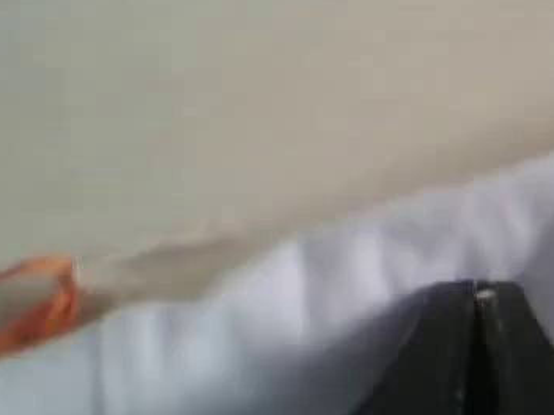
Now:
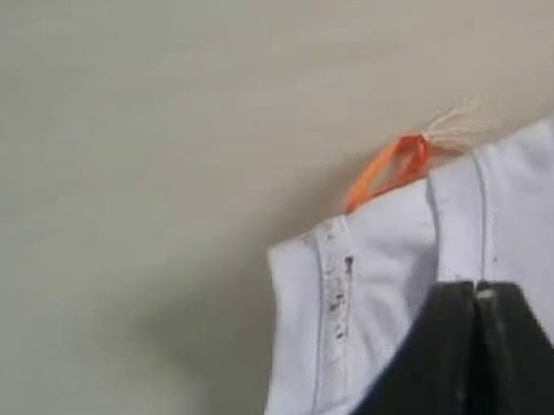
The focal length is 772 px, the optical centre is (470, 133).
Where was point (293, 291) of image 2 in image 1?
out of view
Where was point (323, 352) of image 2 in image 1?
out of view
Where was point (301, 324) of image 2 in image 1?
out of view
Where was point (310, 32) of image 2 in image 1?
out of view
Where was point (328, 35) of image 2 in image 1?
out of view
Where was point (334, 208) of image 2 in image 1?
out of view
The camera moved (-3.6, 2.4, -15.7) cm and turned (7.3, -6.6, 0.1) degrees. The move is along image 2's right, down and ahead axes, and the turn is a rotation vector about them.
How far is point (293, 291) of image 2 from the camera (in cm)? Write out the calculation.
Same point in image 1: out of view, so can't triangulate
Estimated depth ≈ 28.5 cm
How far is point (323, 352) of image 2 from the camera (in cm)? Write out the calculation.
Same point in image 1: out of view, so can't triangulate
Estimated depth ≈ 27.5 cm
